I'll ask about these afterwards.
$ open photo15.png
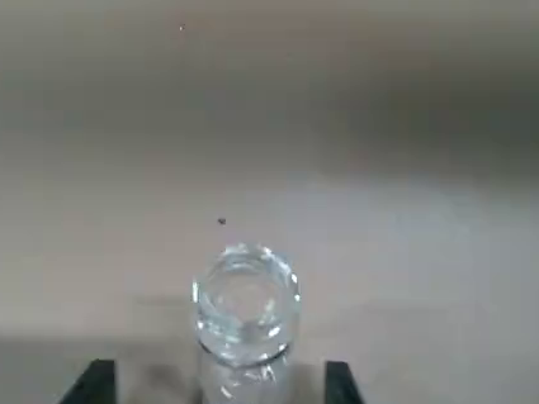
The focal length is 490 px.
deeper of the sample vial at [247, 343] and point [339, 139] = Point [339, 139]
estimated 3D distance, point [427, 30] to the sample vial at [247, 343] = 25.1 centimetres
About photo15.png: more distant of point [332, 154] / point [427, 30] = Point [427, 30]
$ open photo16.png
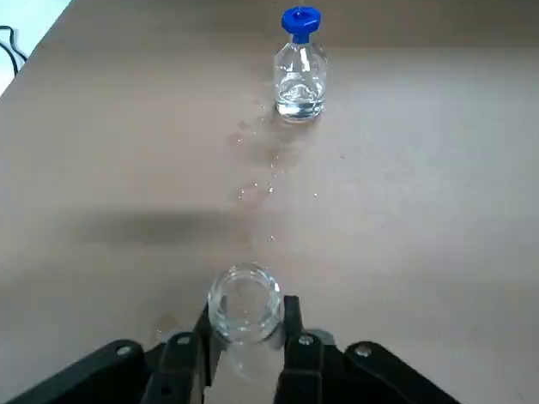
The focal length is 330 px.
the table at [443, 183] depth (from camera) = 32.4 centimetres
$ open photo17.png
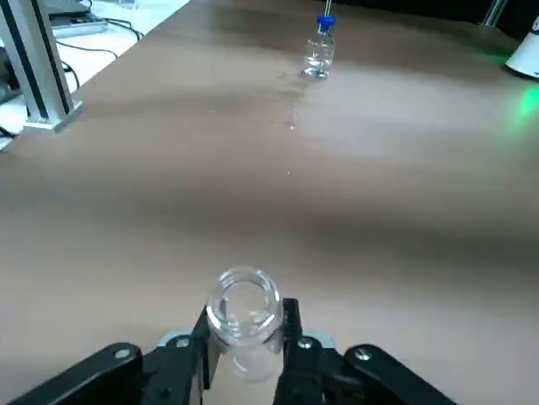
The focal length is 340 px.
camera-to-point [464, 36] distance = 116.5 centimetres
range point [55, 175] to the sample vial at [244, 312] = 33.4 centimetres
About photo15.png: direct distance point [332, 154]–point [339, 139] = 1.1 centimetres
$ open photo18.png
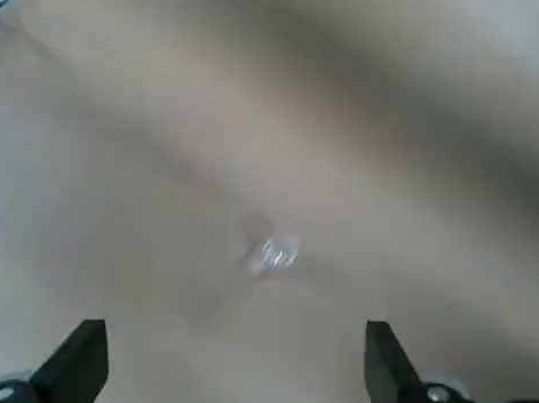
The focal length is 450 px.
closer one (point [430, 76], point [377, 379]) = Point [377, 379]
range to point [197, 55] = 45.3 centimetres
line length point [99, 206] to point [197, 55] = 18.2 centimetres
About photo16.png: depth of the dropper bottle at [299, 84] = 35.2 centimetres
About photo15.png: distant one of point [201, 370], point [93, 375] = Point [201, 370]
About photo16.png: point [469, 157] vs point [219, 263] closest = Point [219, 263]
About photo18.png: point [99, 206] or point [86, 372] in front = Point [86, 372]
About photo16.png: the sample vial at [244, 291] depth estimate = 14.2 centimetres
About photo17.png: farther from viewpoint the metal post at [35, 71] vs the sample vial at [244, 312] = The metal post
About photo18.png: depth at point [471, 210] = 47.7 centimetres
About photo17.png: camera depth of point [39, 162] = 38.7 centimetres
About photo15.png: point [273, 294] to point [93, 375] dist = 5.4 centimetres
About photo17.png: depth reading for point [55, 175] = 37.2 centimetres
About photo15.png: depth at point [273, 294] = 14.0 centimetres
